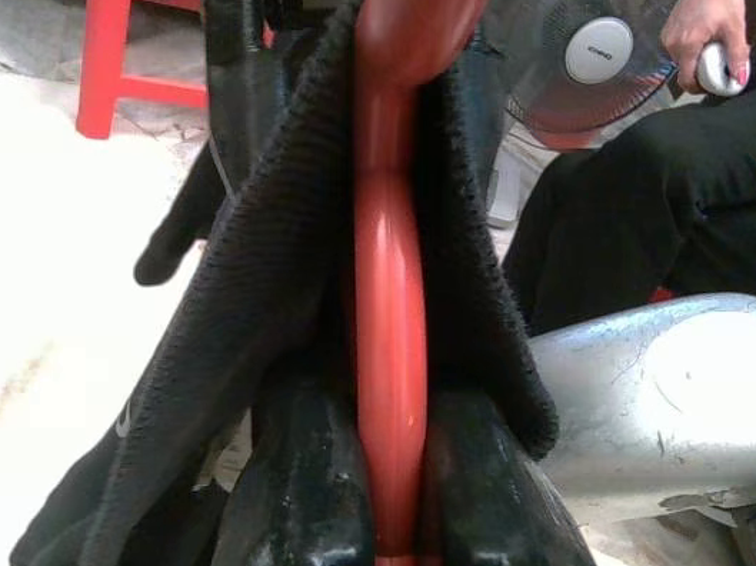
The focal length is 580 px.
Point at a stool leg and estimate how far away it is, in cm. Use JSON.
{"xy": [93, 106], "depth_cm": 99.8}
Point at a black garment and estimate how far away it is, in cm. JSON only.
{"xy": [665, 206], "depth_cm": 57.8}
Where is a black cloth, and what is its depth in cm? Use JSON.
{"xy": [252, 305], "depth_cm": 7.3}
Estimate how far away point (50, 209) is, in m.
0.942
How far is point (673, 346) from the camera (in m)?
0.284
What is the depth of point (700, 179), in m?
0.569
